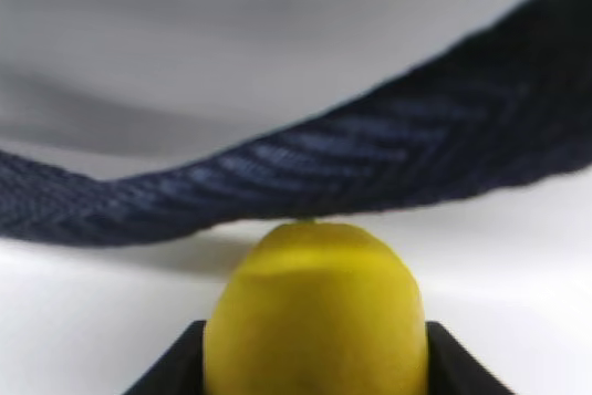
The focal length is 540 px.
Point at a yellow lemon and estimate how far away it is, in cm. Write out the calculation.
Position in the image: (315, 351)
Edges: (204, 375), (426, 379)
Size in the image = sqrt((426 - 204)^2 + (379 - 375)^2) = 222 px
Physical size ≈ 3.9 cm
Distance from the camera = focal length * physical size / size in the image = 540 * 3.9 / 222 = 9.5 cm
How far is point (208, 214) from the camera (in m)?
0.069
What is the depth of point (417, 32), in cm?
13.4
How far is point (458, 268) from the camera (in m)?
0.139
